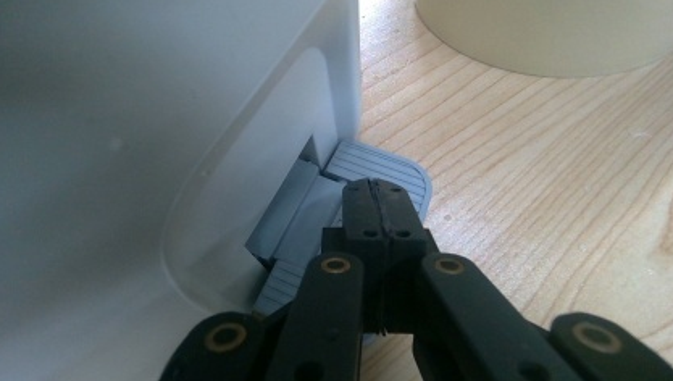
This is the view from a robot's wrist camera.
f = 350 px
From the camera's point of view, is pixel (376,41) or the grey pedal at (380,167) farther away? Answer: pixel (376,41)
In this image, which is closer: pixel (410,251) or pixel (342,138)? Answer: pixel (410,251)
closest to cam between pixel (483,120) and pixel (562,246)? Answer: pixel (562,246)
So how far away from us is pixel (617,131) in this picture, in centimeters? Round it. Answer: 14
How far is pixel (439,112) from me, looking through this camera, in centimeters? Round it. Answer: 15
